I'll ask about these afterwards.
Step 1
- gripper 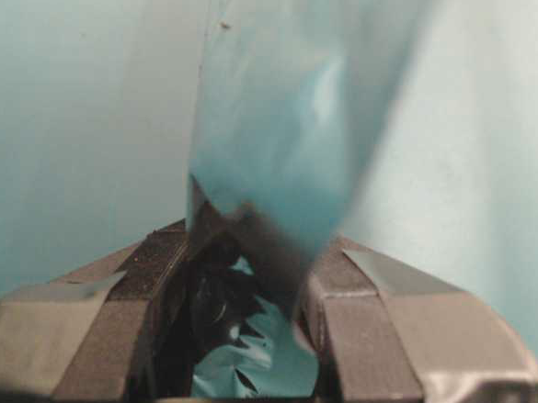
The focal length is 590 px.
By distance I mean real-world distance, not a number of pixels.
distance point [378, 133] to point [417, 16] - 5.9 cm
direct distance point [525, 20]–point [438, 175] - 8.6 cm
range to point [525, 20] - 22.7 cm
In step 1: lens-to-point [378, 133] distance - 19.7 cm
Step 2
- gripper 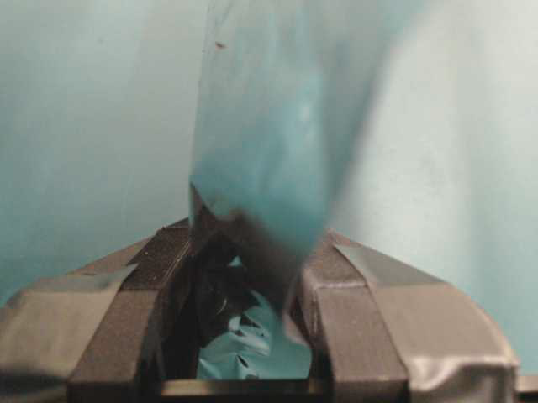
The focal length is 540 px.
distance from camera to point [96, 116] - 18.5 cm
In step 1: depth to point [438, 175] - 18.9 cm
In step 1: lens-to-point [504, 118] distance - 20.2 cm
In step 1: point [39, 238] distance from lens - 16.2 cm
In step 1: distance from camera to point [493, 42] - 21.9 cm
